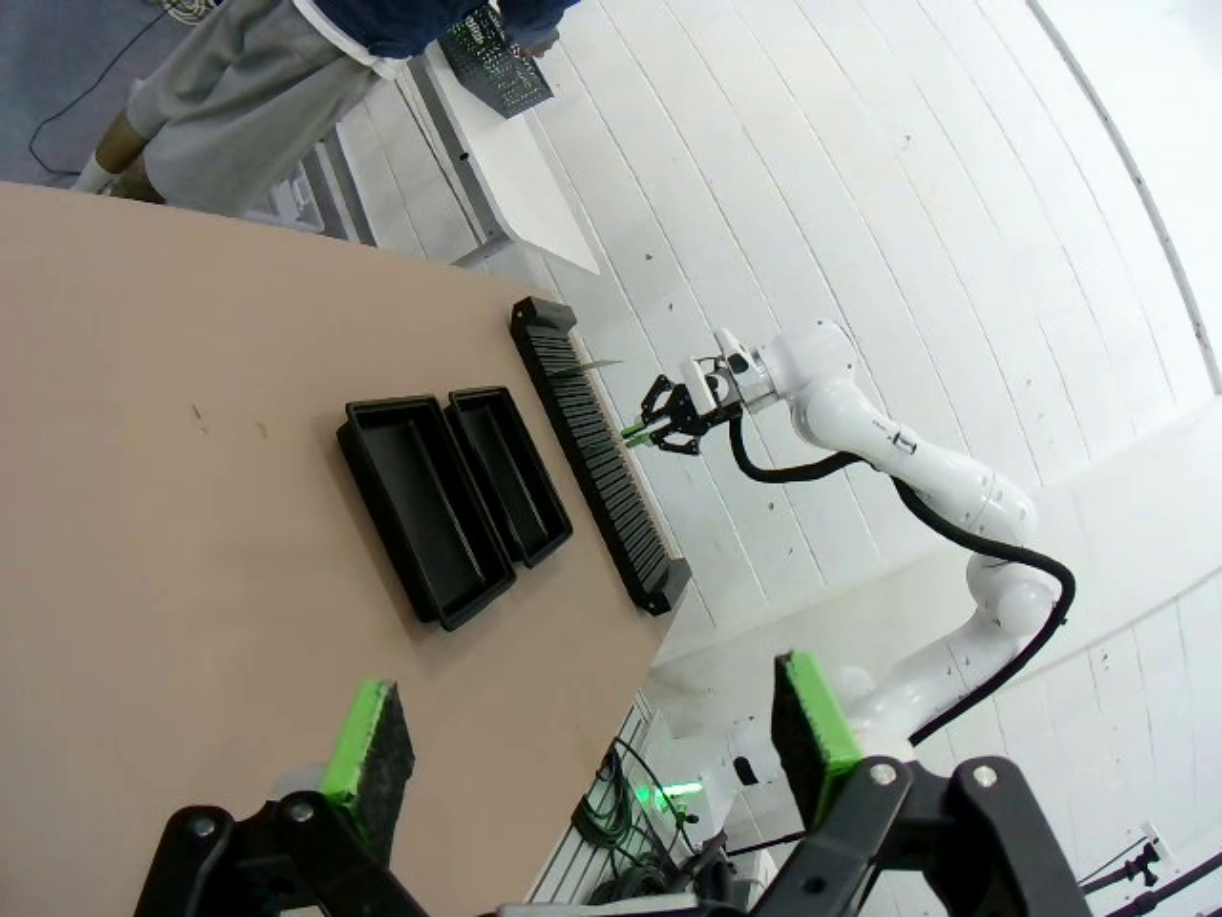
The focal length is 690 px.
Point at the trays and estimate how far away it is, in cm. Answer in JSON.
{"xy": [424, 507], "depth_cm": 58.9}
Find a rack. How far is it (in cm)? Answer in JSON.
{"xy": [592, 449], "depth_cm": 98.9}
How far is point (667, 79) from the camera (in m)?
2.010
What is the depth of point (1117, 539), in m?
1.753
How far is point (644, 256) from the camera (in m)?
2.100
